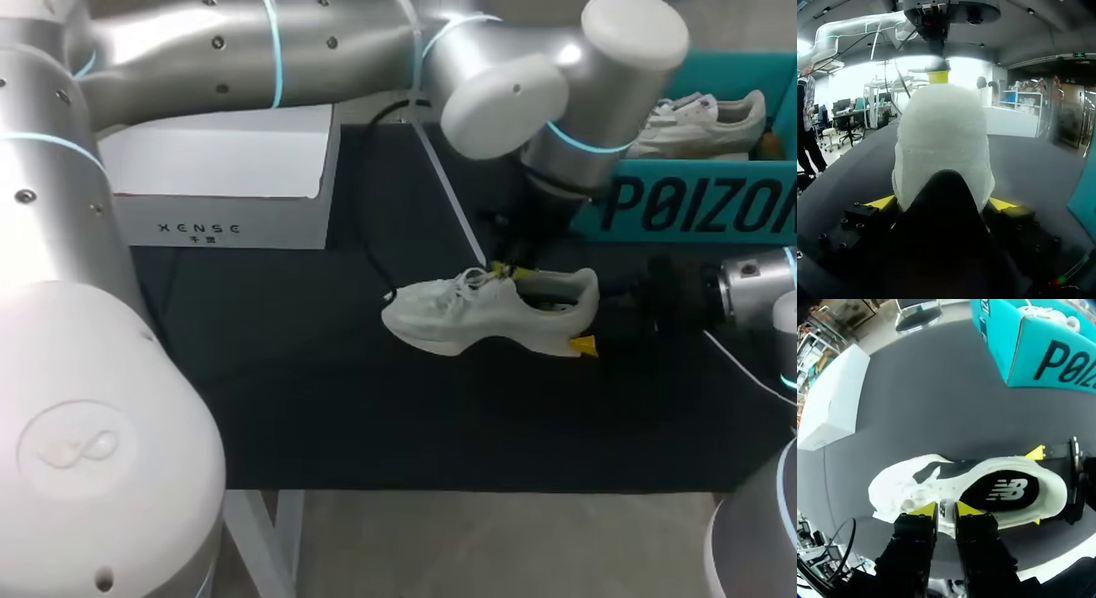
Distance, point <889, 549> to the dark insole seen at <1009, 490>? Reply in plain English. The vector from point <889, 549> to the dark insole seen at <1009, 490> has a length of 16.1 cm.
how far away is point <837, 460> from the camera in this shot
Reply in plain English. Point <837, 460> sits 30.0 cm from the camera.
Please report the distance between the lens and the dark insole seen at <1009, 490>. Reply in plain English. The camera sees the dark insole seen at <1009, 490> at a depth of 16.1 cm.
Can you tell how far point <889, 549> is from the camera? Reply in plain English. Looking through the camera, point <889, 549> is about 5.4 cm away.
